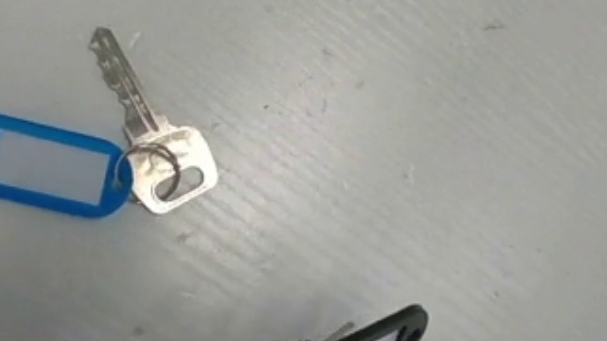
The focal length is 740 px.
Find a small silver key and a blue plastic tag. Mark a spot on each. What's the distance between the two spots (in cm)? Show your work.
Small silver key: at (164, 185), depth ~ 20.8 cm
Blue plastic tag: at (48, 166), depth ~ 19.9 cm
Gap in the image plane ~ 3.0 cm
Depth gap = 20.8 - 19.9 = 0.9 cm
Distance = sqrt(gap in the image plane**2 + depth gap**2) = sqrt(3.0**2 + 0.9**2) = 3.1 cm
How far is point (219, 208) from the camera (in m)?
0.212
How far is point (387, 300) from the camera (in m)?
0.225
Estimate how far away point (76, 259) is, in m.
0.203
